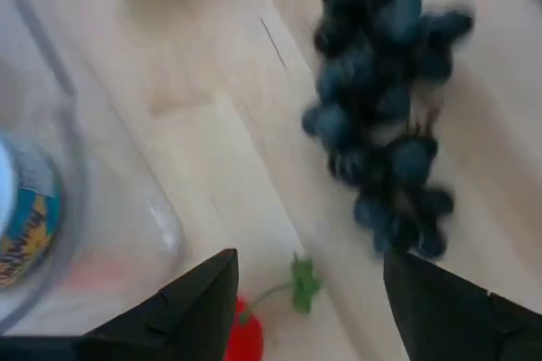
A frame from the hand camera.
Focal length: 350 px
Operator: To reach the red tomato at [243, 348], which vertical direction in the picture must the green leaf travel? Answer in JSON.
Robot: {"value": "down"}
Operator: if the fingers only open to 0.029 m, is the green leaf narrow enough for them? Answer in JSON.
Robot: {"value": true}
